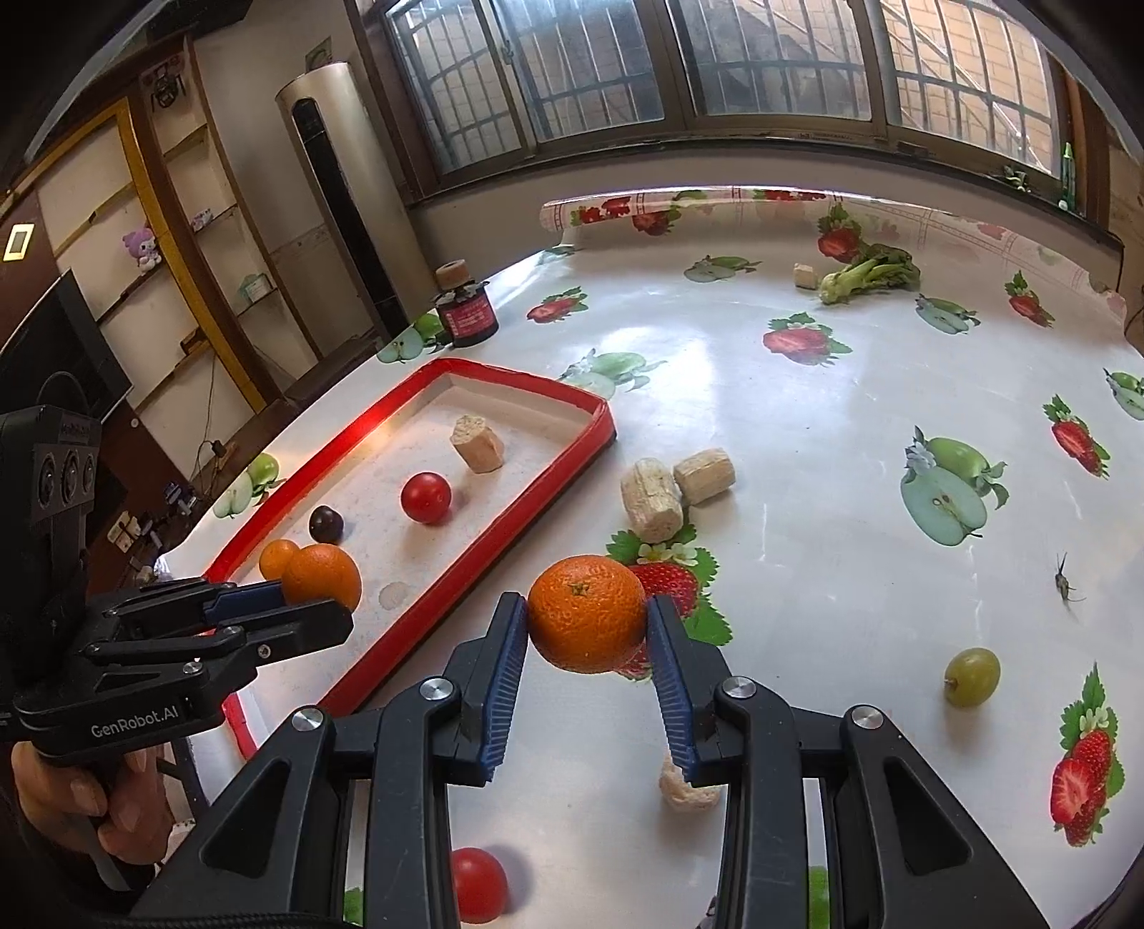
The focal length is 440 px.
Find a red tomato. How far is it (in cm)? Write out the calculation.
Pixel: (427, 494)
Endpoints: (417, 521), (434, 473)
Span in the image = sqrt((434 - 417)**2 + (521 - 473)**2) = 51 px
Actual span ~ 3.1 cm
Distance from the camera = focal length * actual span / span in the image = 440 * 3.1 / 51 = 26.7 cm
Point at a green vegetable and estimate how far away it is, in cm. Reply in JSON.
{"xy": [879, 266], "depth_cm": 33.7}
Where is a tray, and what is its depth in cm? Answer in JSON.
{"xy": [554, 427], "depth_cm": 30.3}
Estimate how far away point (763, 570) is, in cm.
19.6
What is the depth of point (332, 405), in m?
0.414
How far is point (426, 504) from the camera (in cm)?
25.3
